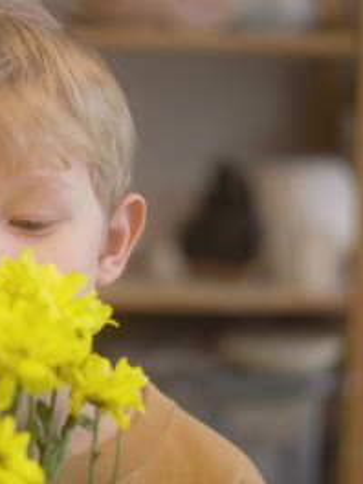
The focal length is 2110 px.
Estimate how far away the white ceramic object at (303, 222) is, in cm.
240.4
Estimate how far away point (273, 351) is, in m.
2.45
